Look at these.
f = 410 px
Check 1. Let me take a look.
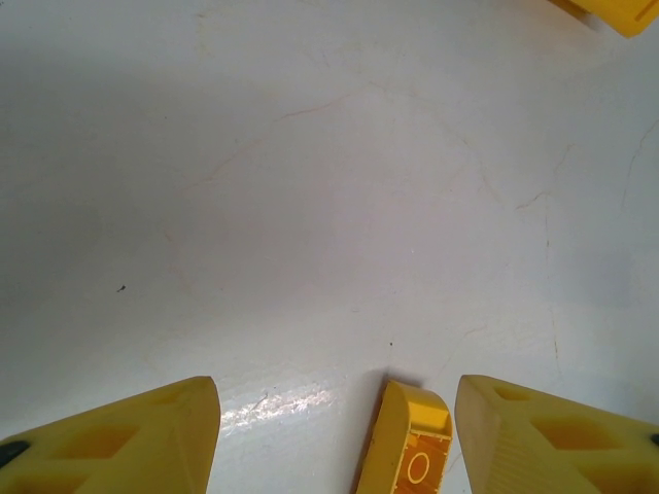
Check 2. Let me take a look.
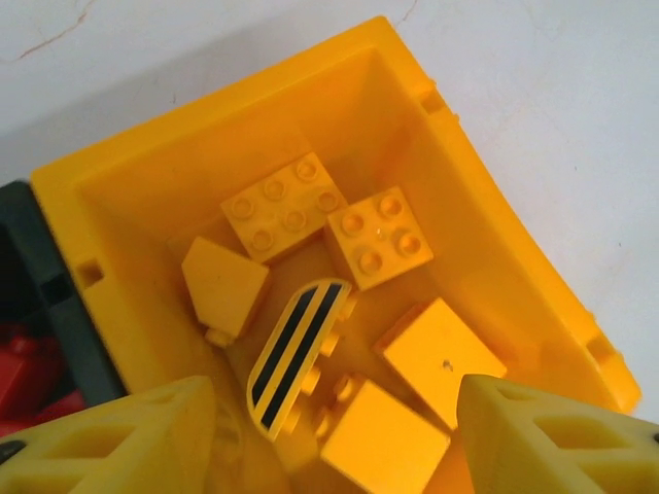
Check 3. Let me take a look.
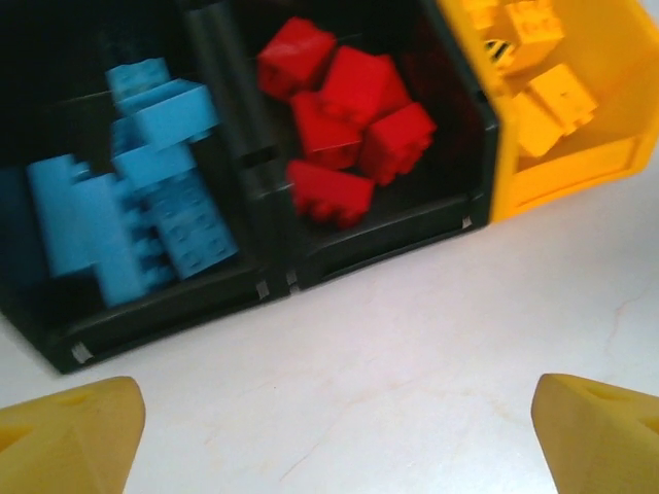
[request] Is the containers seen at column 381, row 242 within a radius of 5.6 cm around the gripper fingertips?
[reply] no
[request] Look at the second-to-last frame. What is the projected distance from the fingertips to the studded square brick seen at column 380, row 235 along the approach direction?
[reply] 7.1 cm
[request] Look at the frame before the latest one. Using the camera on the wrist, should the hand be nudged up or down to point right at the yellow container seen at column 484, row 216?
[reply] up
